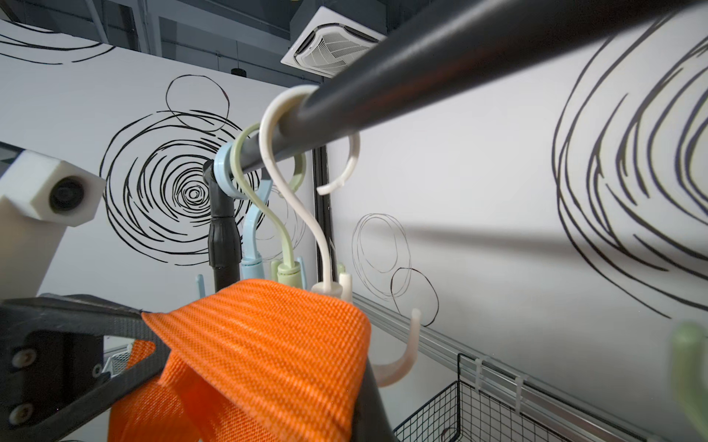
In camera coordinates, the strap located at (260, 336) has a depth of 7.8 centimetres.
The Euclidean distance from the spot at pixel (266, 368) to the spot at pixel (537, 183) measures 36.5 centimetres.
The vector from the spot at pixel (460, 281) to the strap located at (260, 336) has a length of 40.0 centimetres.
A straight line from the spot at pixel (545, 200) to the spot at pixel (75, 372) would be 43.5 centimetres long.
